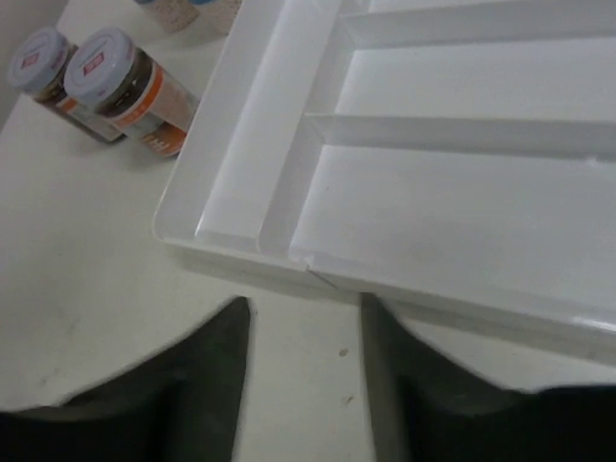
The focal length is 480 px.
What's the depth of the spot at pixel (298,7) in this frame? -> approx. 413 millimetres
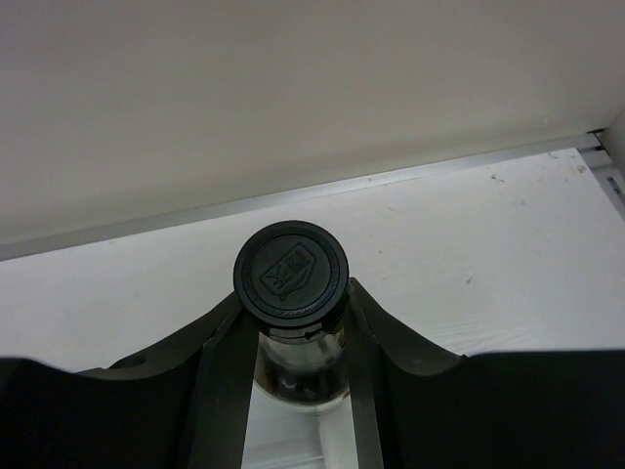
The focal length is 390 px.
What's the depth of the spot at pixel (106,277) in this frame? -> approx. 443 millimetres
